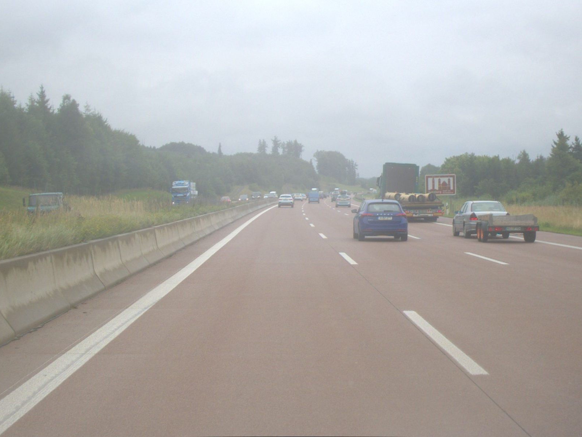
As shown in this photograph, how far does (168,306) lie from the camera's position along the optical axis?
58.0 ft

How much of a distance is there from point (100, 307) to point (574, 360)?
25.1 ft

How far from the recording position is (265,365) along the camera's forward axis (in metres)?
11.5

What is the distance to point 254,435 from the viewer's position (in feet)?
26.5

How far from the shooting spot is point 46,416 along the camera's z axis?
885 cm

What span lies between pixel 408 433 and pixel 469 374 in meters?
2.89

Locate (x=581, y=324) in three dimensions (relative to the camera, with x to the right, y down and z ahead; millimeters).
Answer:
(3562, 1294, 15300)

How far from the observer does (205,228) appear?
4414cm

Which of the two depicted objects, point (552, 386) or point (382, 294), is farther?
point (382, 294)

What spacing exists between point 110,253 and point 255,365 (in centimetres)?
1008

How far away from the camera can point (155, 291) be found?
20395 mm

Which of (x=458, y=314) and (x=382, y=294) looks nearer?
(x=458, y=314)

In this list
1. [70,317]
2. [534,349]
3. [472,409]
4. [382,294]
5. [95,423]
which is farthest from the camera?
[382,294]

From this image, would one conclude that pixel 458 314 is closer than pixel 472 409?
No

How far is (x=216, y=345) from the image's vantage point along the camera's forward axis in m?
13.1

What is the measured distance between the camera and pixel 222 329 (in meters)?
14.5

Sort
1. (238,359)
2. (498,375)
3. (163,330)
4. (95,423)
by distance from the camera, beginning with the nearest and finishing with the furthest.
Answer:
(95,423), (498,375), (238,359), (163,330)

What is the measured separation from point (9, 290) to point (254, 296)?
6.48 meters

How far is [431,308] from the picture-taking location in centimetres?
1733

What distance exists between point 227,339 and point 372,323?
2.46 meters

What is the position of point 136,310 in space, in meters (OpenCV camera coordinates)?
(-2.11, 1.24, 16.99)

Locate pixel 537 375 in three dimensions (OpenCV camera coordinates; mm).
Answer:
(2165, 1370, 10952)

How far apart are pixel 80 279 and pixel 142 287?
3386mm
